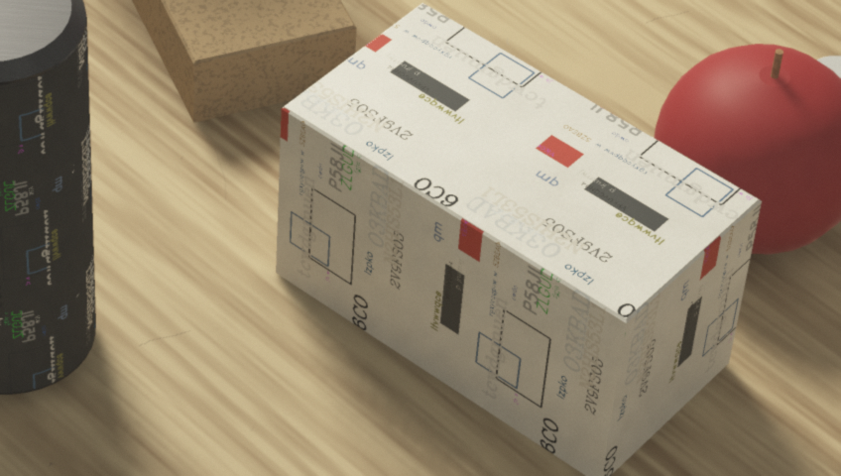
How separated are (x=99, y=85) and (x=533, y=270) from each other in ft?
0.691

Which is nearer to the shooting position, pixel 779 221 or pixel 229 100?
pixel 779 221

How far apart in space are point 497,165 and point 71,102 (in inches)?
5.12

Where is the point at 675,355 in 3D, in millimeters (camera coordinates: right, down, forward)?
(75, 35, 856)

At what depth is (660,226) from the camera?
83.7cm

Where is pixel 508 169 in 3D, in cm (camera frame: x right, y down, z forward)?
(2.6, -2.0, 85.0)

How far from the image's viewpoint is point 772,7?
102.0cm

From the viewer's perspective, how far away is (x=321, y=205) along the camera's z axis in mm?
877

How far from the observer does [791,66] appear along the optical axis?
2.967 feet

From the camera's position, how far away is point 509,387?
0.864m

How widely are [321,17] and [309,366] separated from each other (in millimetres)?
134

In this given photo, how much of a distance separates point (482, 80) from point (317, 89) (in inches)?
1.97

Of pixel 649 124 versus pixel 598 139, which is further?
pixel 649 124

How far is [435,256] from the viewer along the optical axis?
2.796ft

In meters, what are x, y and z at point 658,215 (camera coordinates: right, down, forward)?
(0.069, -0.006, 0.840)

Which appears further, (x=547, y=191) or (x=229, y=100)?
(x=229, y=100)

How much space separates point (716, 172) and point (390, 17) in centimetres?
16.0

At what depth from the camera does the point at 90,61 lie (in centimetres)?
97.9

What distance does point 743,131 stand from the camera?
890mm

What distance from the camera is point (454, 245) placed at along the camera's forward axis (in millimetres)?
843

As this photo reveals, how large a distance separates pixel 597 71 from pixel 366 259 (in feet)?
0.496
